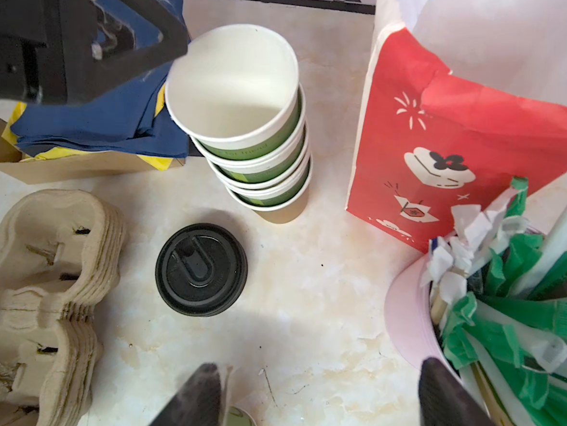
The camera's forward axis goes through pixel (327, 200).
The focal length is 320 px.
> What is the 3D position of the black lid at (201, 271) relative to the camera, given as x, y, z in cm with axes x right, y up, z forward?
(-11.6, -7.5, 32.4)
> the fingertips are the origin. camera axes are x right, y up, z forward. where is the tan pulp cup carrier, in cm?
(-28.1, -12.5, 20.4)
